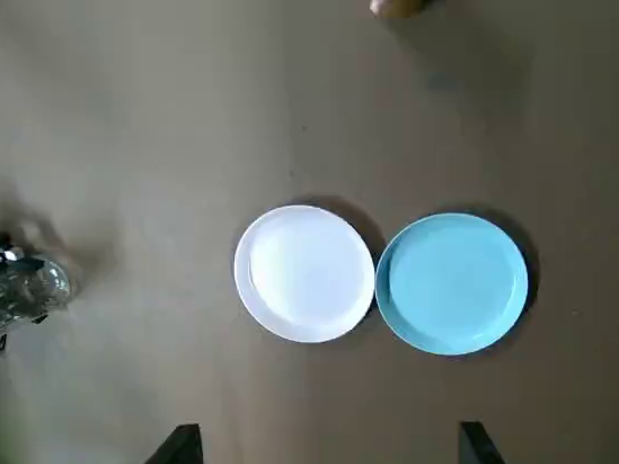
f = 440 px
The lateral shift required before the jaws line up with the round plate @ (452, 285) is 4.9 in to the right.
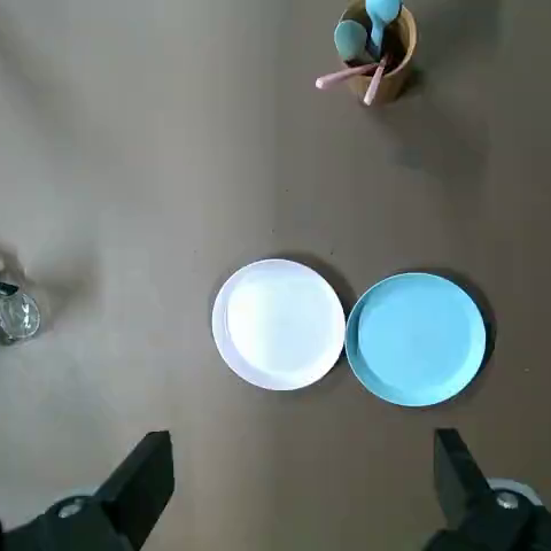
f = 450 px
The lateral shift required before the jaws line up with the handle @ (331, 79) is 0.3 in to the right.
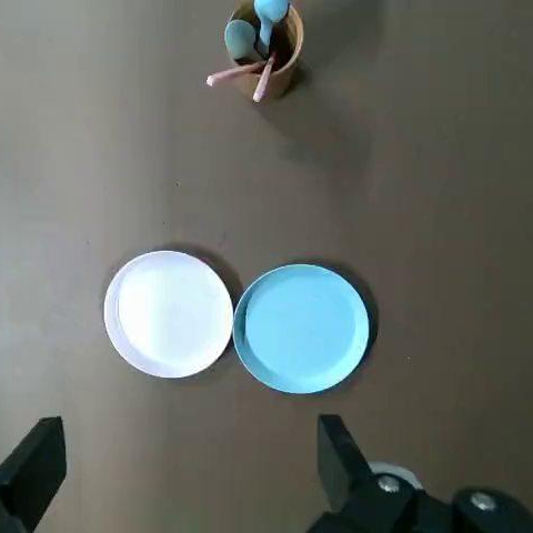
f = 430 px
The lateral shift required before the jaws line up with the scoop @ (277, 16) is 2.6 in to the right.
